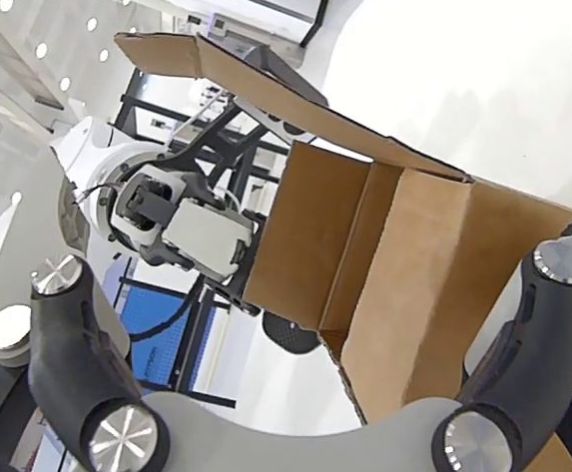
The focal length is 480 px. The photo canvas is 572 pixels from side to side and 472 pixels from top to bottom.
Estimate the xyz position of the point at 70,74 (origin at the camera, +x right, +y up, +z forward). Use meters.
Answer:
(-2.366, 1.681, 5.058)

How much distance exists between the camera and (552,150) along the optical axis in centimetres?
20.6

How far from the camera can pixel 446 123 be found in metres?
0.314

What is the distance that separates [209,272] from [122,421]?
0.680 ft

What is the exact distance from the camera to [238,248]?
27.5 centimetres

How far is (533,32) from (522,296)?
0.217 metres

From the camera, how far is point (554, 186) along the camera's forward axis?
20.2 cm

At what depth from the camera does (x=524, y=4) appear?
247mm

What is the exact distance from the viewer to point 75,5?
477.4 centimetres

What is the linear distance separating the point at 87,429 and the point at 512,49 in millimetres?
273

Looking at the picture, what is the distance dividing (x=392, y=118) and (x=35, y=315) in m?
0.373

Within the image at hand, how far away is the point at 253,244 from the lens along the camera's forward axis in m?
0.279

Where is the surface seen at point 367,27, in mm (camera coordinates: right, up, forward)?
(97, 259, 573)

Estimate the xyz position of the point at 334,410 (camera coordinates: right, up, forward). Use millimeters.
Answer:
(33, -126, 383)

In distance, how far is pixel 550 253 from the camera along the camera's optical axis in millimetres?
83

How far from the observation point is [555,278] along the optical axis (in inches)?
3.10

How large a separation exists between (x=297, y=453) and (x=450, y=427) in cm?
1.9
